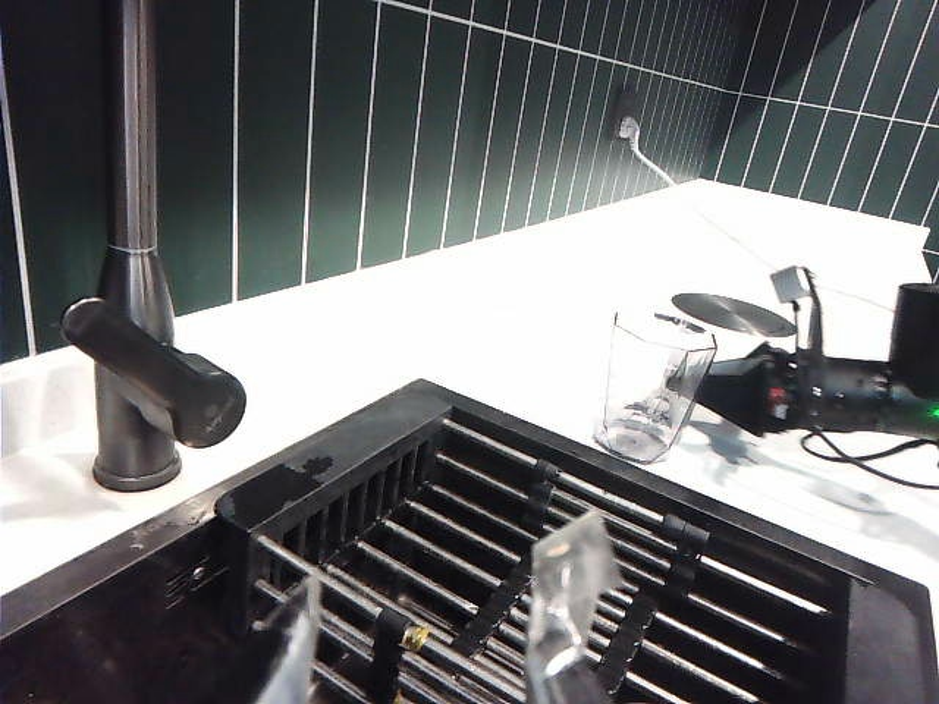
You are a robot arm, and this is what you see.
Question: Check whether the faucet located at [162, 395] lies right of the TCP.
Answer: Nope.

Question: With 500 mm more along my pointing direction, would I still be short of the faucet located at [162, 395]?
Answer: Nope.

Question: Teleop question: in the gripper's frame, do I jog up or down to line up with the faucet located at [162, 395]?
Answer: Down.

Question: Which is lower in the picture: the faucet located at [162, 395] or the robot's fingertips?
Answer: The robot's fingertips.

